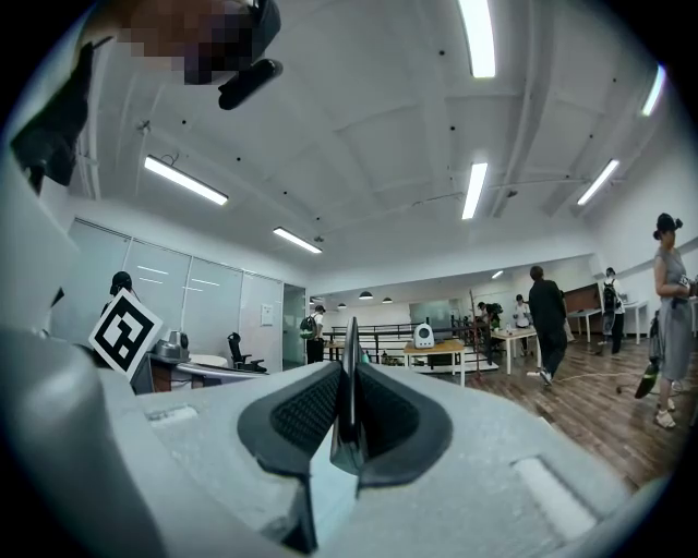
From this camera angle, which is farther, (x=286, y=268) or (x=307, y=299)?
(x=307, y=299)

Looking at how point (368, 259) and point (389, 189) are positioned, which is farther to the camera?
point (368, 259)

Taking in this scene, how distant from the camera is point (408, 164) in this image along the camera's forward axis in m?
2.30

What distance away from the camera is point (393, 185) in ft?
9.17

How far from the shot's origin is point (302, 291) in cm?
480.2

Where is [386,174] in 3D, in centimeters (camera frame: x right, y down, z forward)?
(62.3, -185.0, 255.7)

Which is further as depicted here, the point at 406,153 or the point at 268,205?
the point at 268,205

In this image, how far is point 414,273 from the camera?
3.74 metres

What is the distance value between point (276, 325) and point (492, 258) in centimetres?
522.0

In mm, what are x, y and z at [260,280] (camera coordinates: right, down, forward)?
(-2068, 13, 3447)

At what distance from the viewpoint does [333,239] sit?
4.62m

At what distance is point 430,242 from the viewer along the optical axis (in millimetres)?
3711

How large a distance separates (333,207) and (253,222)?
6.239 feet

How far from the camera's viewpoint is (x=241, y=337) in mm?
2814

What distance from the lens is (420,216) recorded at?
3.60m

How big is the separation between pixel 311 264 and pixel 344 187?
9.352ft

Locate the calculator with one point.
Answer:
[349,381]

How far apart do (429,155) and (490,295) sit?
239.71 inches
